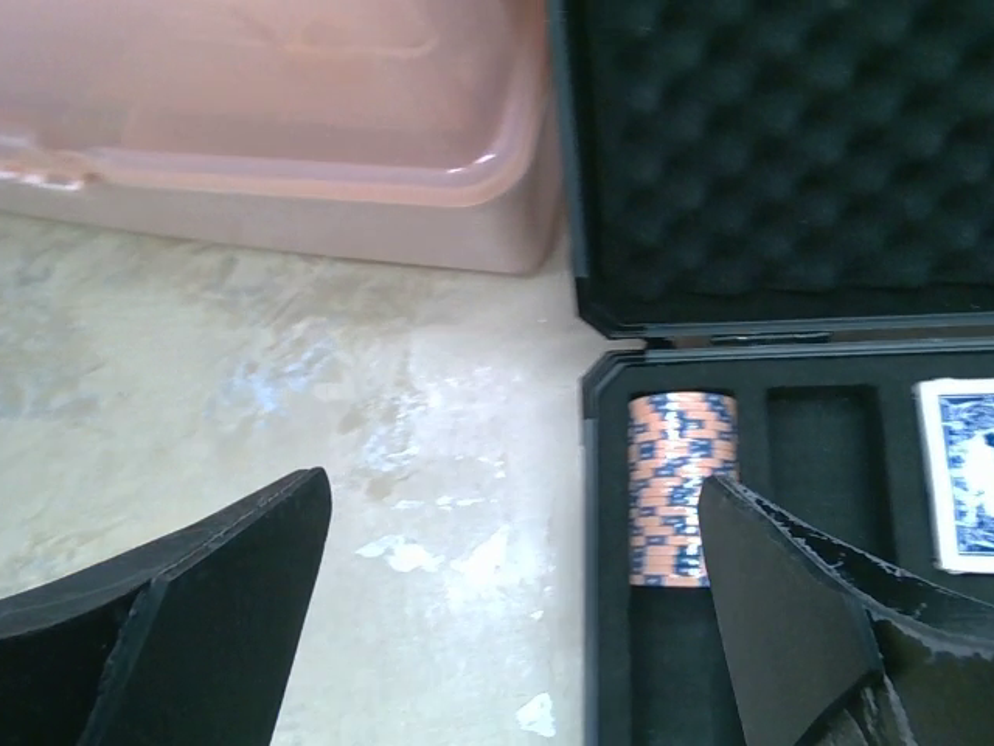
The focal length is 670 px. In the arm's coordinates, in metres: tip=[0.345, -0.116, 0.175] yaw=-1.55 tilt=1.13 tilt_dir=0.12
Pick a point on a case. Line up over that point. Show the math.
Case: at (882, 177)
Going straight down, the gripper lands at: (582, 521)
Error right in the picture: about 0.112 m
Error up in the picture: about 0.116 m
Picture right, in the arm's axes = (cos(yaw), sin(yaw)) = (cos(-1.55), sin(-1.55)) = (0.021, -1.000)
Picture up, in the arm's axes = (-sin(yaw), cos(yaw)) = (1.000, 0.021)
Move = error right * picture right + error up * picture up = 0.112 * (0.021, -1.000) + 0.116 * (1.000, 0.021) = (0.118, -0.110) m
Target = tip + move = (0.345, -0.116) + (0.118, -0.110) = (0.463, -0.226) m
Distance to move = sqrt(0.118^2 + (-0.110)^2) = 0.161 m
Lined up before moving (within 0.02 m)? 0.161 >= 0.02, so no
